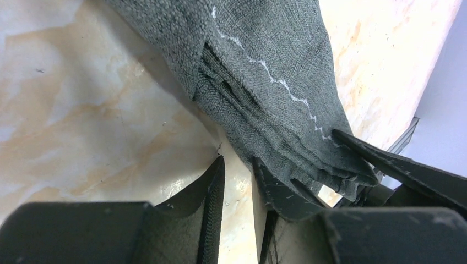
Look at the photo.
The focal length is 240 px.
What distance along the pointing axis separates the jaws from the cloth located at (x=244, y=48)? Approx. 2.6 centimetres.
